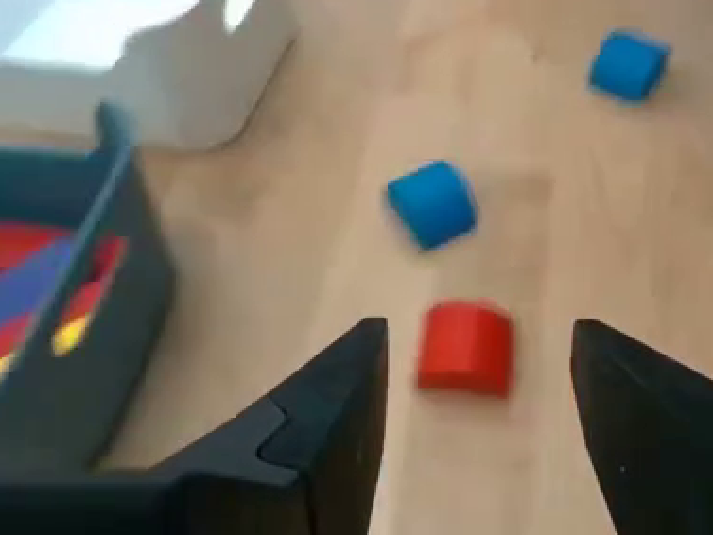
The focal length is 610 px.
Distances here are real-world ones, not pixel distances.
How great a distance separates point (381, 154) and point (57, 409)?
0.599 feet

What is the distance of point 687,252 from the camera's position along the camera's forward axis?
0.830ft

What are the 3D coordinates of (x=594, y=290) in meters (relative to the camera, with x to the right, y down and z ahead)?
(0.101, 0.010, 0.250)

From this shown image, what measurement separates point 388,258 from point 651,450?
20.5 centimetres

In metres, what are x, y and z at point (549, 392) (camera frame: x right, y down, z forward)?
(0.074, 0.048, 0.229)

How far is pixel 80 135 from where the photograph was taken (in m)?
0.34

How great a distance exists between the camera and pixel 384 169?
1.007ft

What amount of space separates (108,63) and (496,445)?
23.2 cm

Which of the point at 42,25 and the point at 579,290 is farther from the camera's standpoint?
the point at 42,25

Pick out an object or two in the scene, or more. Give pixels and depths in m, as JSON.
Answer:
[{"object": "red block", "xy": [464, 352], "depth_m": 0.224}]

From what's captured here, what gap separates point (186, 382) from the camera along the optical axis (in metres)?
0.26

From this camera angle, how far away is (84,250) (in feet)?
0.66

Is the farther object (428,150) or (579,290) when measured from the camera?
(428,150)

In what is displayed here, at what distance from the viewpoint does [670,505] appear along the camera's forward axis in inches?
2.71

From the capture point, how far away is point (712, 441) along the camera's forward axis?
0.06 m

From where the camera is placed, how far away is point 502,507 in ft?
0.69

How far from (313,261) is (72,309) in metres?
0.10

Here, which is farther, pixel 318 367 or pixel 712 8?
pixel 712 8
